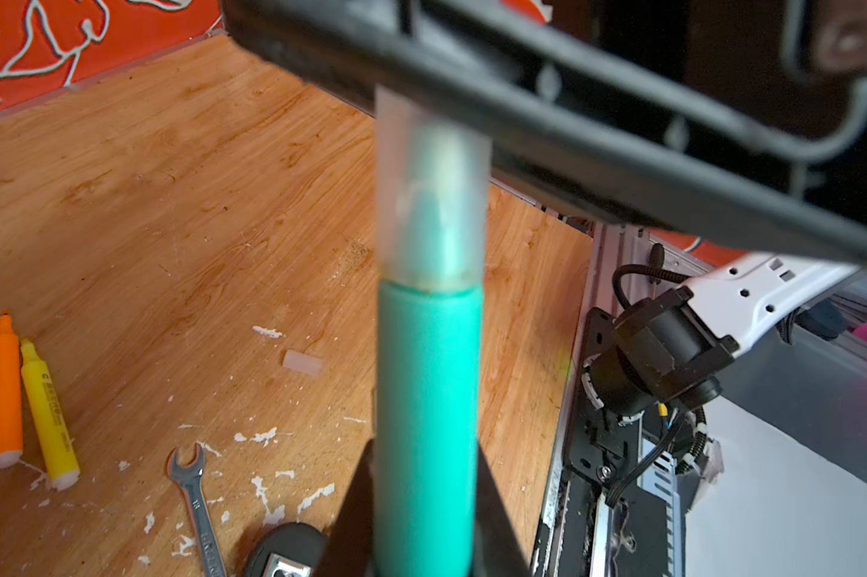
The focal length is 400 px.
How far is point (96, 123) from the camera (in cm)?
50.4
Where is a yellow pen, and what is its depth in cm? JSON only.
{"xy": [63, 468], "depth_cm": 28.2}
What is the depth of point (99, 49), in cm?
57.3
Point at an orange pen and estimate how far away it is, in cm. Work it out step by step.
Location: (6, 345)
Endpoints: (7, 312), (7, 466)
Size in pixels = 466 − 312 = 154 px
Physical size ≈ 11.9 cm
Distance from the camera = focal length × physical size / size in pixels = 400 × 11.9 / 154 = 30.9 cm
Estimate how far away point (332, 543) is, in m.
0.07
